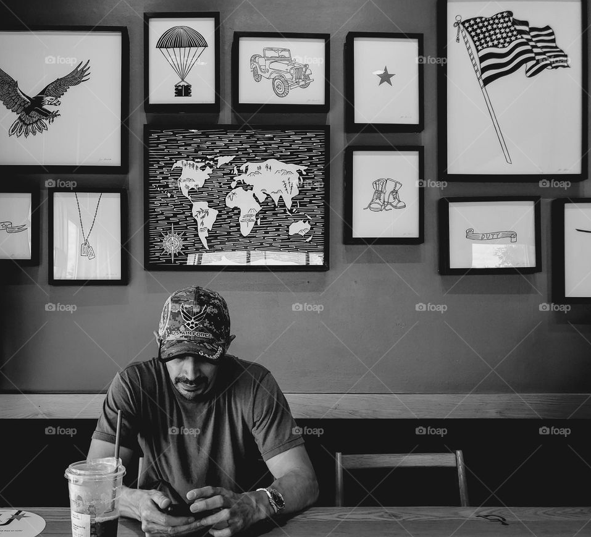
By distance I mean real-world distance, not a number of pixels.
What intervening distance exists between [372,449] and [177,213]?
130 centimetres

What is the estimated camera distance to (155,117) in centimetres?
213

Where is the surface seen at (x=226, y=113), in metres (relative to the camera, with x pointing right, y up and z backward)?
(-0.30, 0.67, -2.13)

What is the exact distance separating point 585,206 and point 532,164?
0.30m

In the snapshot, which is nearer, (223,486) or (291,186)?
(223,486)

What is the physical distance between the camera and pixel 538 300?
7.21 feet

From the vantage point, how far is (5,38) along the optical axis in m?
2.10

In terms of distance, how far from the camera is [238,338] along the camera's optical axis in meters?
2.14

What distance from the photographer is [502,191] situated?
2.19 meters

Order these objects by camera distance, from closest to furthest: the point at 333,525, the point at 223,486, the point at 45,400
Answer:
the point at 333,525 → the point at 223,486 → the point at 45,400

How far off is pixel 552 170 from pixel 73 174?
2076 millimetres

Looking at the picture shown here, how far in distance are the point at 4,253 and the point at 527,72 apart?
7.85 ft

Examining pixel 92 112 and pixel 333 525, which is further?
pixel 92 112

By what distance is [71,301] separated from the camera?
212cm

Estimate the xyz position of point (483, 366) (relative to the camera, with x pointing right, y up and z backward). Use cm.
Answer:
(82, -43, -217)

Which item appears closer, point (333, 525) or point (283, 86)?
point (333, 525)

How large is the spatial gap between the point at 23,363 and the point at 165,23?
157 centimetres

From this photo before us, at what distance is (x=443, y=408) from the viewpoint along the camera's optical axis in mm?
2101

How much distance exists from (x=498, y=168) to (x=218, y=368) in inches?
58.2

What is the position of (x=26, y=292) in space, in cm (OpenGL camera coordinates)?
(-115, -10, -212)

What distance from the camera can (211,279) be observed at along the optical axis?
2.11 meters

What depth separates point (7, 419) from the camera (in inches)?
80.2

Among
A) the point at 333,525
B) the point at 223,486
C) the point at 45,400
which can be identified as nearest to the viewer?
the point at 333,525
